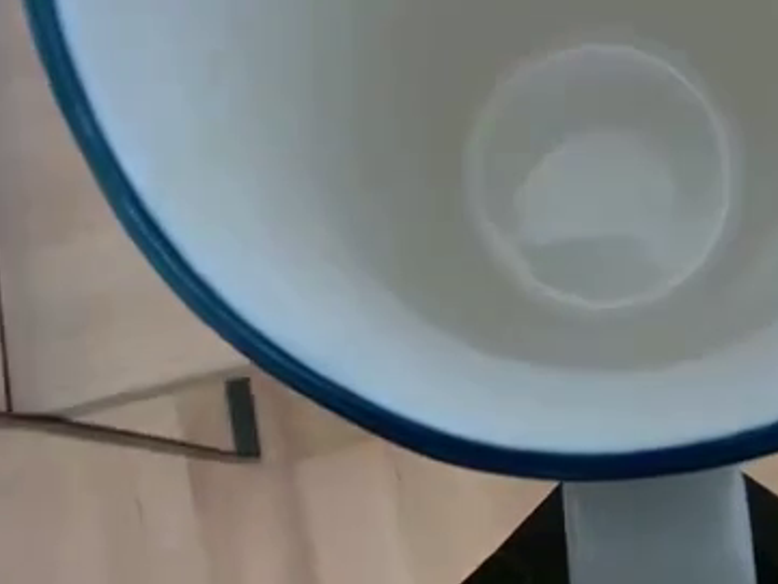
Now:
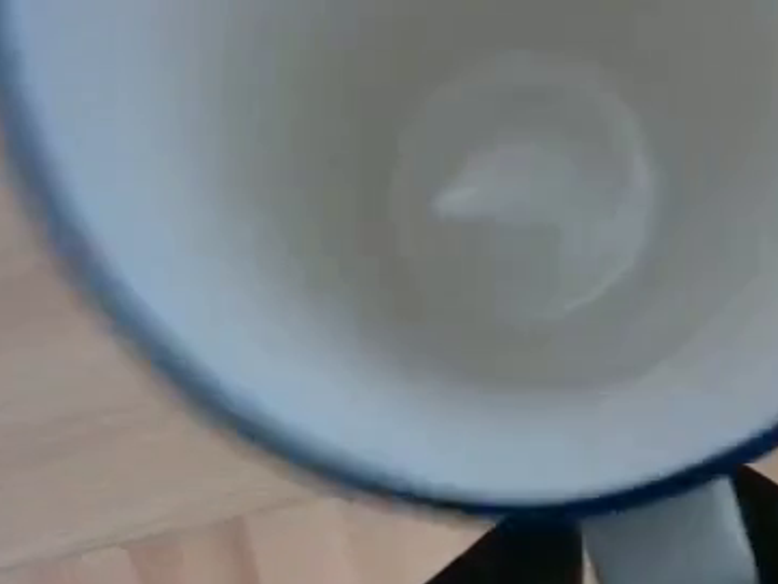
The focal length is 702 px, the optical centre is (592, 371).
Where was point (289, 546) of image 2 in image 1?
[346, 529]
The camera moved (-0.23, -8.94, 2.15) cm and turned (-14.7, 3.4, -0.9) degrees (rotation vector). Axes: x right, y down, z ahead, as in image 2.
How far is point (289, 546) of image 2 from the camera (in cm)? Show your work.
Match in image 1: (346, 529)
Lens distortion: small
With the camera's turn undone = (346, 529) rotated by (14.7, -3.4, 0.9) degrees = (303, 344)
Shift in y = 344 - 546 = -202 px
Pixels from centre = 344 - 371 = -27 px
Depth = (focal length × move down - pixels from centre × move ahead) / shift = (702 × (-8.94) - (-27) × 2.15) / (-202) = (-6275.88 - (-58.05)) / (-202) = -6217.83 / (-202) = 30.8 cm
